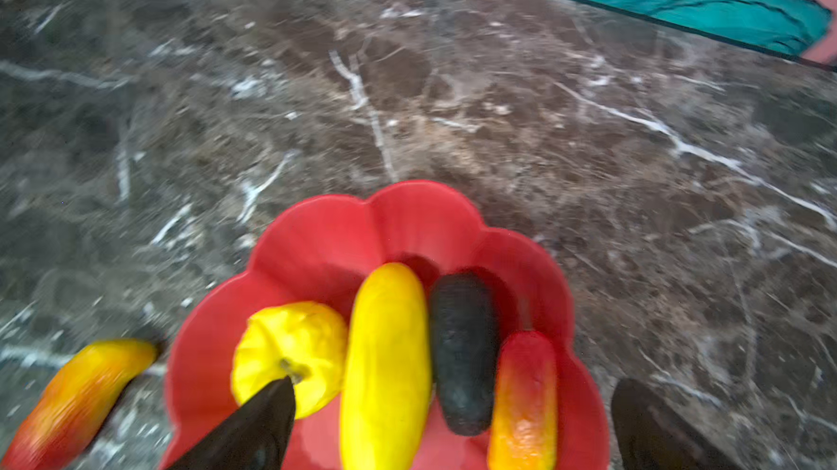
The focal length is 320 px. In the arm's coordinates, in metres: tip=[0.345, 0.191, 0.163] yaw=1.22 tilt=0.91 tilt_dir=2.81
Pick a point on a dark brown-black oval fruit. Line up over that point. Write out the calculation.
Dark brown-black oval fruit: at (462, 309)
Where the gripper would land: (451, 383)
Offset right in the picture: about 0.006 m
Offset up in the picture: about 0.038 m
Picture right, in the arm's axes = (cos(yaw), sin(yaw)) = (cos(1.22), sin(1.22)) = (0.344, 0.939)
Picture up, in the arm's axes = (-sin(yaw), cos(yaw)) = (-0.939, 0.344)
Move = offset right * picture right + offset up * picture up = 0.006 * (0.344, 0.939) + 0.038 * (-0.939, 0.344) = (-0.034, 0.019) m
Goal = tip + move = (0.345, 0.191) + (-0.034, 0.019) = (0.311, 0.210) m
Distance to move = sqrt((-0.034)^2 + 0.019^2) = 0.039 m
Lined up before the move (within 0.02 m)? 0.039 >= 0.02, so no
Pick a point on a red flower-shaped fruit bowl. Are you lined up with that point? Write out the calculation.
Red flower-shaped fruit bowl: at (418, 225)
Where the gripper would land: (451, 383)
Offset right in the picture: about -0.025 m
Offset up in the picture: about 0.101 m
Picture right, in the arm's axes = (cos(yaw), sin(yaw)) = (cos(1.22), sin(1.22)) = (0.344, 0.939)
Picture up, in the arm's axes = (-sin(yaw), cos(yaw)) = (-0.939, 0.344)
Move = offset right * picture right + offset up * picture up = -0.025 * (0.344, 0.939) + 0.101 * (-0.939, 0.344) = (-0.103, 0.011) m
Goal = tip + move = (0.345, 0.191) + (-0.103, 0.011) = (0.242, 0.202) m
Distance to move = sqrt((-0.103)^2 + 0.011^2) = 0.104 m
Lined up (within 0.02 m)? 0.104 >= 0.02, so no
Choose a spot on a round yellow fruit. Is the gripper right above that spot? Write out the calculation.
Round yellow fruit: at (295, 337)
Where the gripper would land: (451, 383)
Offset right in the picture: about -0.087 m
Offset up in the picture: about 0.022 m
Picture right, in the arm's axes = (cos(yaw), sin(yaw)) = (cos(1.22), sin(1.22)) = (0.344, 0.939)
Picture up, in the arm's axes = (-sin(yaw), cos(yaw)) = (-0.939, 0.344)
Move = offset right * picture right + offset up * picture up = -0.087 * (0.344, 0.939) + 0.022 * (-0.939, 0.344) = (-0.051, -0.074) m
Goal = tip + move = (0.345, 0.191) + (-0.051, -0.074) = (0.294, 0.117) m
Distance to move = sqrt((-0.051)^2 + (-0.074)^2) = 0.090 m
Lined up (within 0.02 m)? 0.090 >= 0.02, so no
